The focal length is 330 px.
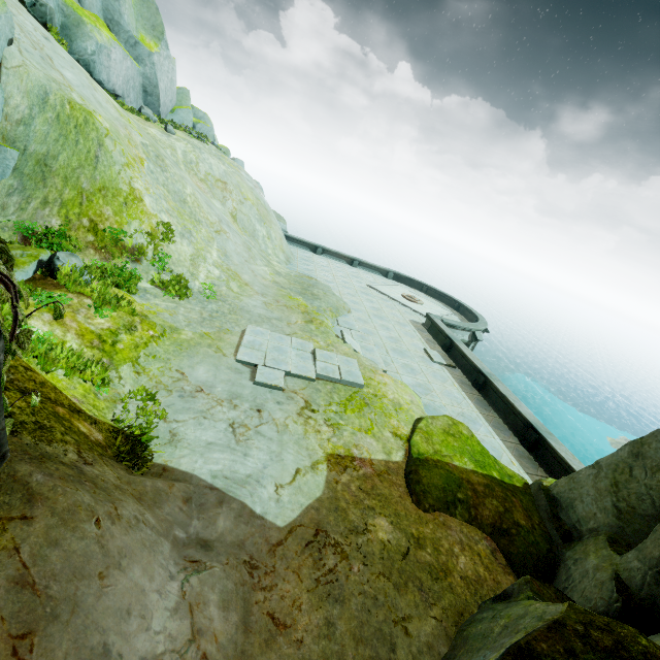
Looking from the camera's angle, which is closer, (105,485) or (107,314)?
(105,485)

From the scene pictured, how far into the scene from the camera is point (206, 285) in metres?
12.8

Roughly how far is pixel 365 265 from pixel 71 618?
31173 millimetres

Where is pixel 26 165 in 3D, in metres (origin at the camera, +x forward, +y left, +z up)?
(10.04, 9.24, 5.00)

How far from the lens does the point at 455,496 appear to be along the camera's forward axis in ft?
24.1

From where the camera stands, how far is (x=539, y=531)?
723 cm

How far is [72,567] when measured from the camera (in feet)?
8.60

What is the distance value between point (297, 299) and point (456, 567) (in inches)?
482

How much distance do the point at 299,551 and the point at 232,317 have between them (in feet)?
26.9

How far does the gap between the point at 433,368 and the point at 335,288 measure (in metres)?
9.47

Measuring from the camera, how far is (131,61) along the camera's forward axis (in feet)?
66.7

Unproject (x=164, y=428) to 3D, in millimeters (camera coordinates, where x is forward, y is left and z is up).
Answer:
(6738, 3380, -2011)

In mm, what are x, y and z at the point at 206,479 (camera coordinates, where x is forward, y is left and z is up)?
(5820, 2174, -2628)

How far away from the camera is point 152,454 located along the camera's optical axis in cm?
567

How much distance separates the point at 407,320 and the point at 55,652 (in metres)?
21.0

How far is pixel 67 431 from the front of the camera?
3.88m

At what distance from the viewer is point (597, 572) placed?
5.78 metres

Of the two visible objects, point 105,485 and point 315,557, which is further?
point 315,557

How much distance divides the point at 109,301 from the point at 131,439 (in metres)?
4.50

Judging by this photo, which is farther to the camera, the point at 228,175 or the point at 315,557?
the point at 228,175

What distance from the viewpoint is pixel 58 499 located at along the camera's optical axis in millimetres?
2738

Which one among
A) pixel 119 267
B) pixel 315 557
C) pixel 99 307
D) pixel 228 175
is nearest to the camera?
pixel 315 557

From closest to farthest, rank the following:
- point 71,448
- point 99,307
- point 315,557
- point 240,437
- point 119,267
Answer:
1. point 71,448
2. point 315,557
3. point 240,437
4. point 99,307
5. point 119,267
